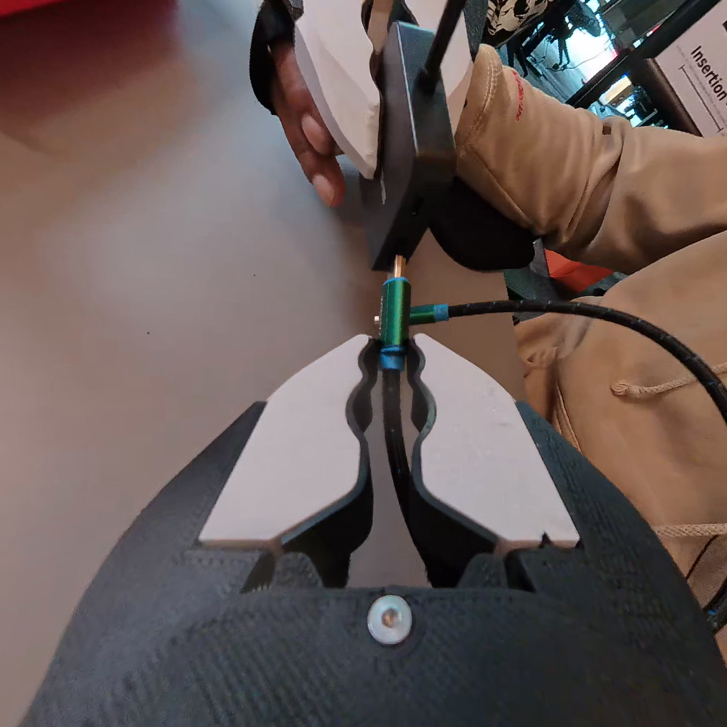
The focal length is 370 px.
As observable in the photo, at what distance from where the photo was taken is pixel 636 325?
14.3 cm

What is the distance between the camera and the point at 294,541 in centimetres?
6.5

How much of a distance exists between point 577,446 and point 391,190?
253 mm

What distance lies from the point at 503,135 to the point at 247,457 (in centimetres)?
33.3

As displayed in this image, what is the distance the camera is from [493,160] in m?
0.31

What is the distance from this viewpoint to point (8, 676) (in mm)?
118

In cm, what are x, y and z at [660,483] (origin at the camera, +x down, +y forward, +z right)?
(9.1, 26.5, 22.7)

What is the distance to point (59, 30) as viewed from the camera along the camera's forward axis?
20.2 centimetres

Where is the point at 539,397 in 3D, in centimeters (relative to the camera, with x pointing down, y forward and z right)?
(3.1, 32.3, 15.9)

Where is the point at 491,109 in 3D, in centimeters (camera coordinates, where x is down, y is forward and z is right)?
(-20.0, 28.6, 10.1)

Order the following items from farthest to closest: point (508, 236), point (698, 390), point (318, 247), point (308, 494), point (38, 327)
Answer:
point (508, 236)
point (698, 390)
point (318, 247)
point (38, 327)
point (308, 494)

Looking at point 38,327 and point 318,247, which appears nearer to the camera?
point 38,327

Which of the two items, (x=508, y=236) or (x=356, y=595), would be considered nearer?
(x=356, y=595)

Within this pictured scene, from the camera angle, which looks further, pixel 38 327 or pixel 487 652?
pixel 38 327

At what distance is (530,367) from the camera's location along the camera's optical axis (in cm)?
33.3

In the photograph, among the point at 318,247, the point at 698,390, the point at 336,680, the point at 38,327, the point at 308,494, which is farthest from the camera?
the point at 698,390

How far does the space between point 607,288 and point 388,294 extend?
209.4 centimetres

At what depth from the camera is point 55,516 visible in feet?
0.44

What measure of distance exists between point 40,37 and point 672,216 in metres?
0.46

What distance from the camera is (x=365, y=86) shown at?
0.13 meters

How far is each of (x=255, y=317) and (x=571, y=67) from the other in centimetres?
520.3

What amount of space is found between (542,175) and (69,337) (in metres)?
0.36

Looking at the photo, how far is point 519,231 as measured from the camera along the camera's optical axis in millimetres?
376
